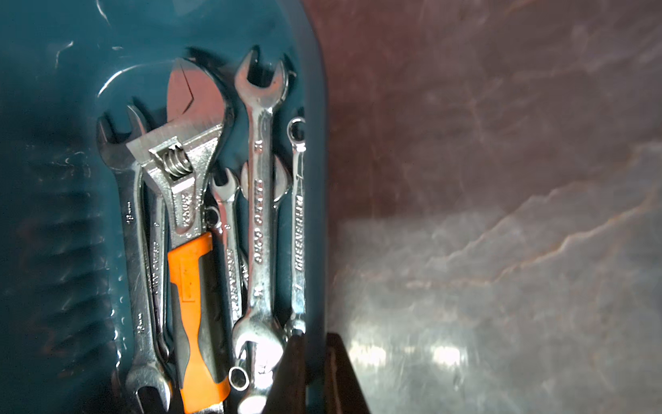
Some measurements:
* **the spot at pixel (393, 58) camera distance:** 0.125 m.
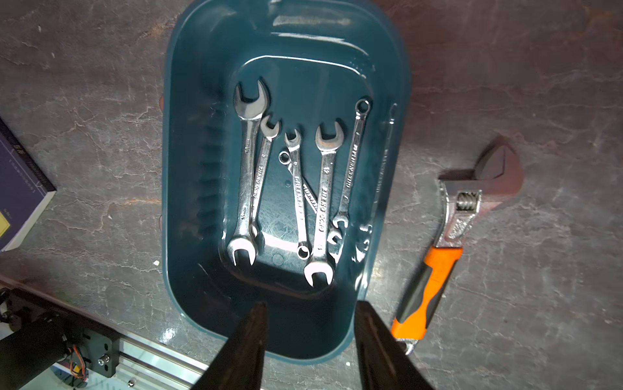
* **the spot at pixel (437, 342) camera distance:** 0.220 m.
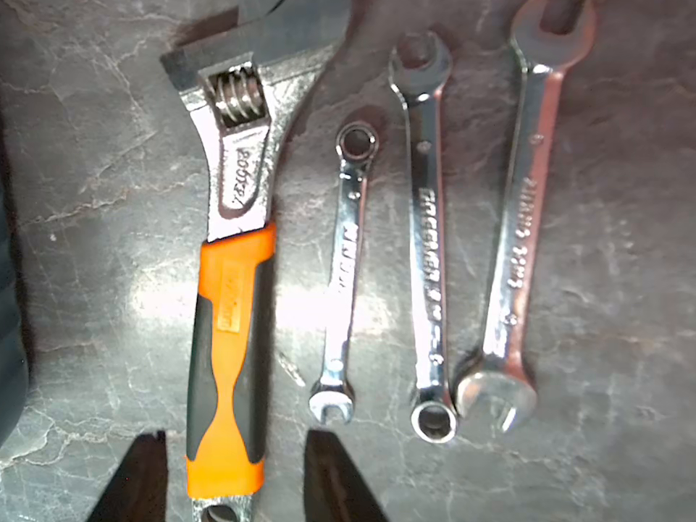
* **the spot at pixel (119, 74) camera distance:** 0.140 m.
